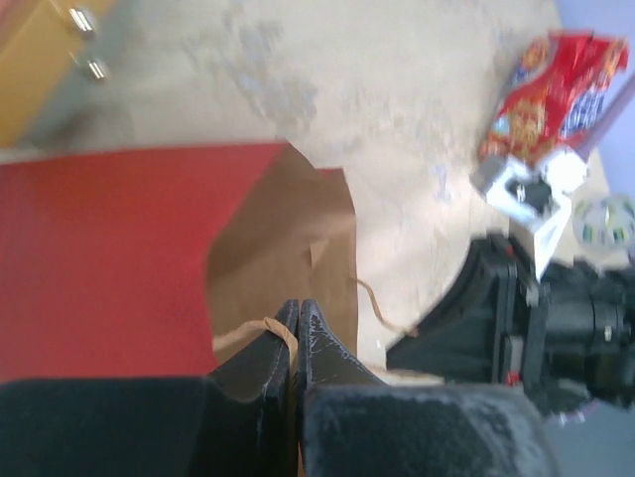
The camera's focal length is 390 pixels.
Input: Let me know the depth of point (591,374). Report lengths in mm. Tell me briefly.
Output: The distance from the camera to point (591,374) is 528 millimeters.
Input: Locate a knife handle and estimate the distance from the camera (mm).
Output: There isn't a knife handle in this view.
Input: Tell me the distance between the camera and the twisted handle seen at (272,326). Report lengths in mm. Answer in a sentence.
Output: The camera sees the twisted handle seen at (272,326) at a depth of 111 millimeters.
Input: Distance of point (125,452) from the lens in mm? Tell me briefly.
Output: Point (125,452) has a depth from the camera of 29 millimeters.
